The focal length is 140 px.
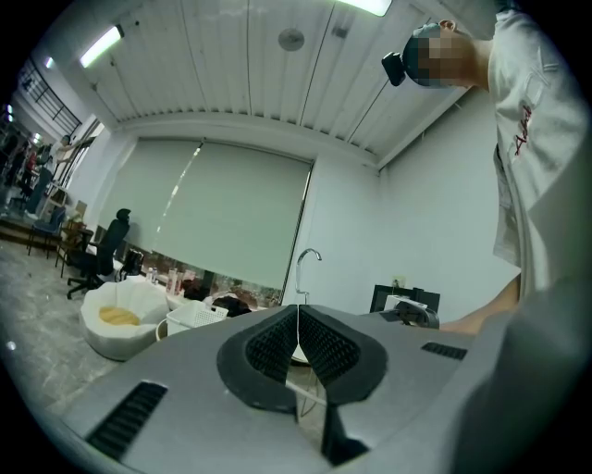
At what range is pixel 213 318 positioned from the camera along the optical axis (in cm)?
79.3

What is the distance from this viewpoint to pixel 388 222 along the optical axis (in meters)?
1.634

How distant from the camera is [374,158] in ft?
6.040

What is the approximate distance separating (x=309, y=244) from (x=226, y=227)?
3.336 feet

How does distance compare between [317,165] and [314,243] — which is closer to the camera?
[314,243]

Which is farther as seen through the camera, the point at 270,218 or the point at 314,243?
the point at 270,218

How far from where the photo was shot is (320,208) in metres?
1.616

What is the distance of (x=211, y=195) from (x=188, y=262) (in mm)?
891

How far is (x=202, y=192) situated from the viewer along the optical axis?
1.606 m

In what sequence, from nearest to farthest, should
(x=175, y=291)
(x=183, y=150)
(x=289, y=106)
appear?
(x=175, y=291) → (x=289, y=106) → (x=183, y=150)

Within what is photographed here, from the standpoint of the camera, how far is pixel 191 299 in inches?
48.40

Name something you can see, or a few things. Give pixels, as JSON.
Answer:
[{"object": "hook", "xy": [299, 263]}]

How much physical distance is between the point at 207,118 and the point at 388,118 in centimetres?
253.1

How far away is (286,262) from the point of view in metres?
1.624

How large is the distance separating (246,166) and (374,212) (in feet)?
6.204

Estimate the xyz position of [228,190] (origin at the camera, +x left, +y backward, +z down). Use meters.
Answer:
(0.906, -1.671, -0.592)

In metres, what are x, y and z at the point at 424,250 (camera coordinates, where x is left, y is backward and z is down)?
(-1.233, -1.073, 0.147)

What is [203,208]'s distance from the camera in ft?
5.144
